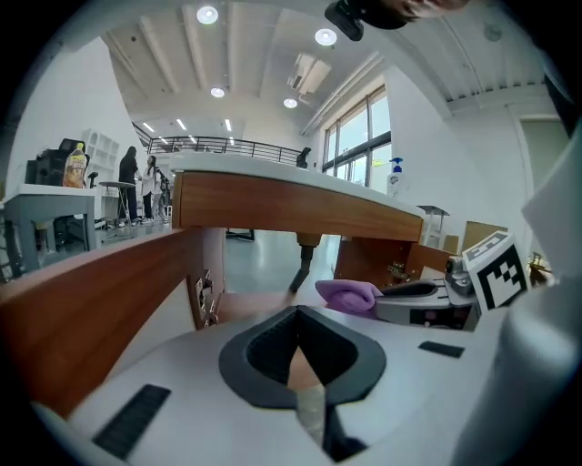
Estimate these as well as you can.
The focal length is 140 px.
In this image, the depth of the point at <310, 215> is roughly 0.199 m.
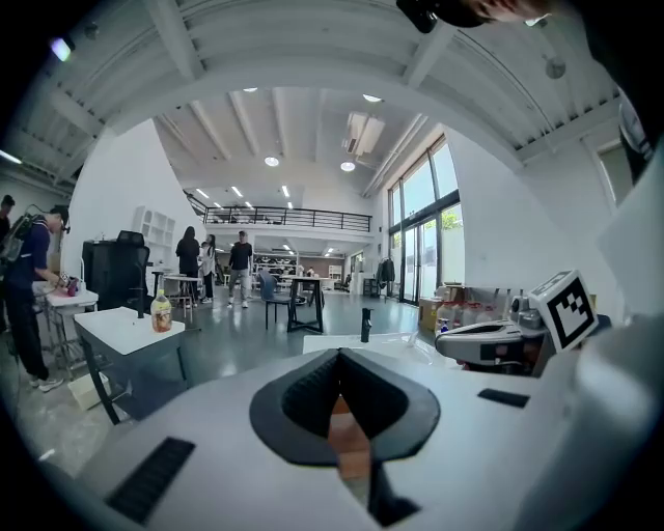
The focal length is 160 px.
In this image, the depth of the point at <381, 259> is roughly 5.751 m.
